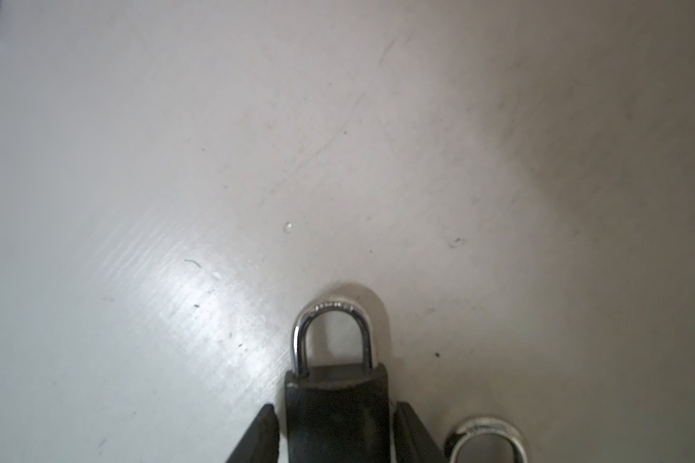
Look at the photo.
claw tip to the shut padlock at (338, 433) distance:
0.3 in
